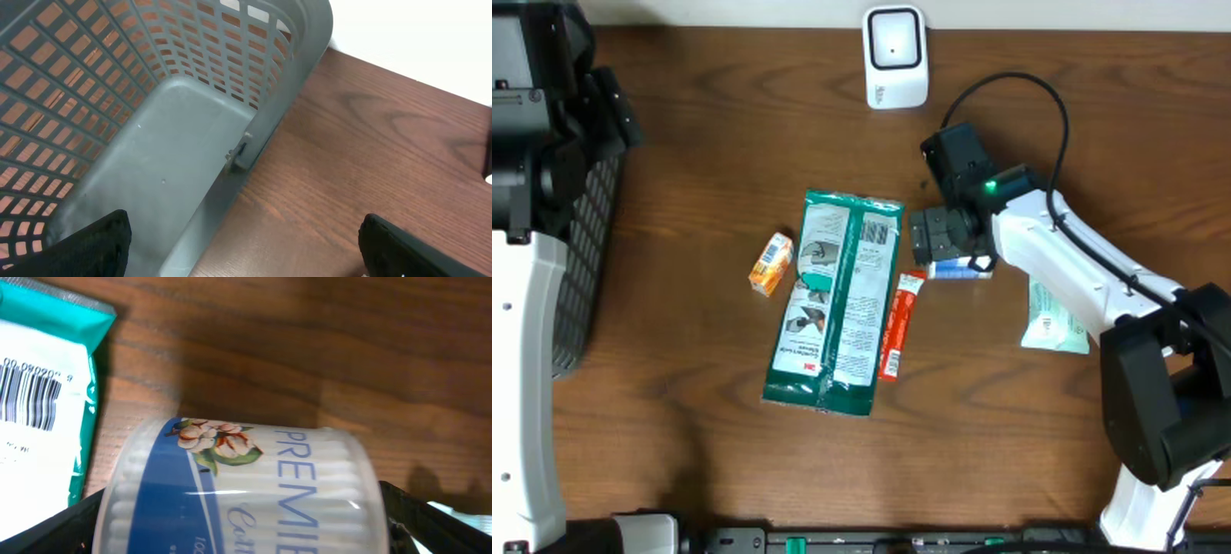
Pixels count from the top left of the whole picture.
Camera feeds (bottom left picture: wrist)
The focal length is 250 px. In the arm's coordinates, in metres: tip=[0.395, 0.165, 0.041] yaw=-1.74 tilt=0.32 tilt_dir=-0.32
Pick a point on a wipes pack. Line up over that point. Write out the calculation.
Wipes pack: pixel (31, 399)
Spot straight below the gripper: (239, 465)
Gap right in the image ≈ -0.100 m
Gap up in the image ≈ 0.039 m
Image right, in the arm's axes = (cos(yaw), sin(yaw)) = (cos(-1.74), sin(-1.74)) = (-0.168, -0.986)
Image up, in the arm's axes = (-sin(yaw), cos(yaw)) = (0.986, -0.168)
Move = gap right * image right + gap up * image up = -0.100 * (-0.168, -0.986) + 0.039 * (0.986, -0.168) = (0.055, 0.092) m
Goal = tip + move = (0.395, 0.165) + (0.055, 0.092) = (0.450, 0.257) m
Distance to move = sqrt(0.055^2 + 0.092^2) = 0.107 m
Lined up before the move (within 0.02 m)? 0.107 >= 0.02, so no
